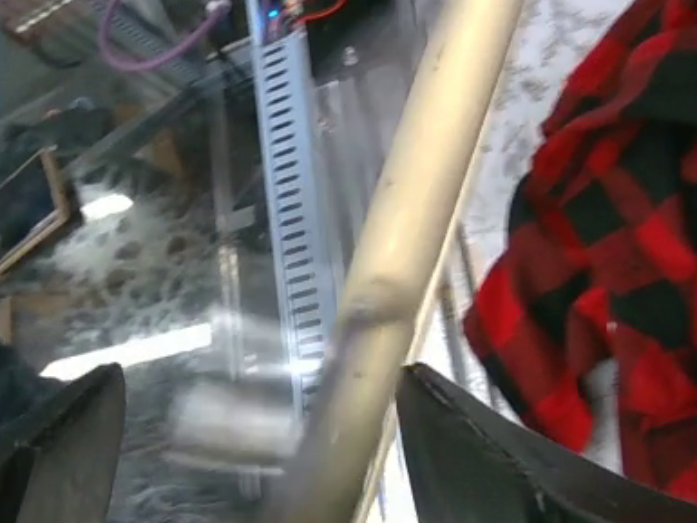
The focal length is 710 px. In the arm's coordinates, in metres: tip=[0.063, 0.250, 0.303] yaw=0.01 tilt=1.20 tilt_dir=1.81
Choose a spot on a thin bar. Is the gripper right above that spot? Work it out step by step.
Thin bar: at (406, 237)
Spot straight below the gripper: (537, 431)
Offset right in the picture: about 0.039 m (measured parallel to the ground, though from here the point appears left of the landing spot)
Offset up in the picture: about 0.017 m
Picture right, in the arm's axes = (cos(yaw), sin(yaw)) = (cos(0.01), sin(0.01)) = (1.000, 0.010)
Picture up, in the arm's axes = (-sin(yaw), cos(yaw)) = (-0.010, 1.000)
Move = offset right * picture right + offset up * picture up = 0.039 * (1.000, 0.010) + 0.017 * (-0.010, 1.000) = (0.039, 0.017) m
New position = tip + move = (0.063, 0.250) + (0.039, 0.017) = (0.102, 0.267) m
Length of the move = sqrt(0.039^2 + 0.017^2) = 0.043 m
Lined up (within 0.02 m)? 0.043 >= 0.02, so no
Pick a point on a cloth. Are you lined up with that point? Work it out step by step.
Cloth: at (687, 147)
Spot straight below the gripper: (537, 431)
Offset right in the picture: about 0.092 m
Offset up in the picture: about 0.126 m
Picture right, in the arm's axes = (cos(yaw), sin(yaw)) = (cos(0.01), sin(0.01)) = (1.000, 0.010)
Picture up, in the arm's axes = (-sin(yaw), cos(yaw)) = (-0.010, 1.000)
Move = offset right * picture right + offset up * picture up = 0.092 * (1.000, 0.010) + 0.126 * (-0.010, 1.000) = (0.091, 0.127) m
New position = tip + move = (0.063, 0.250) + (0.091, 0.127) = (0.154, 0.377) m
Length of the move = sqrt(0.091^2 + 0.127^2) = 0.156 m
Lined up (within 0.02 m)? 0.156 >= 0.02, so no
